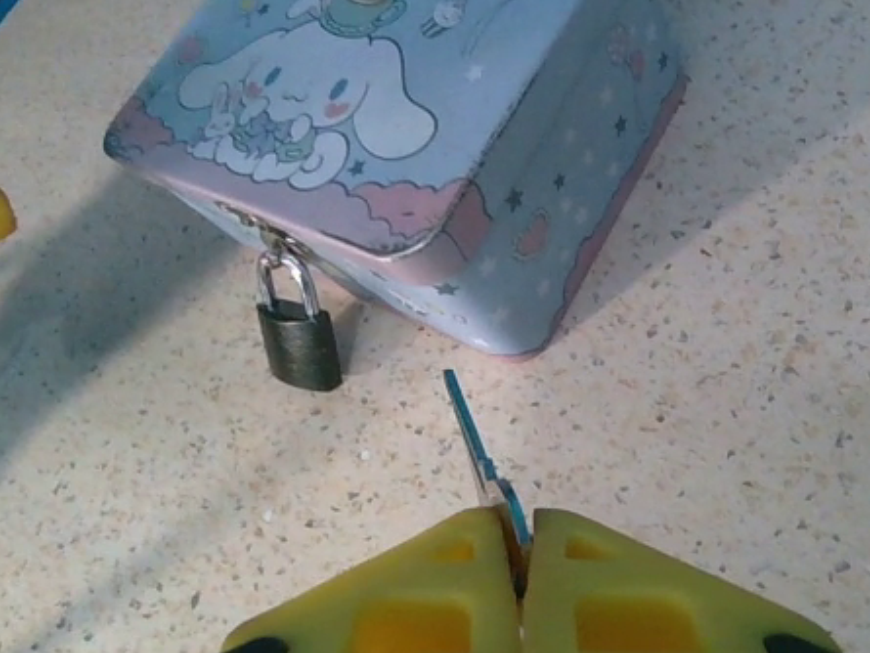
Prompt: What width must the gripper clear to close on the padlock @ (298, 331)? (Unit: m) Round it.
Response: Approx. 0.02 m.

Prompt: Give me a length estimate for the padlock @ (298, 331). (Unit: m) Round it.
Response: Approx. 0.05 m.

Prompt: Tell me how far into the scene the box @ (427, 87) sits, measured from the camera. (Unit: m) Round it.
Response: Approx. 0.22 m.

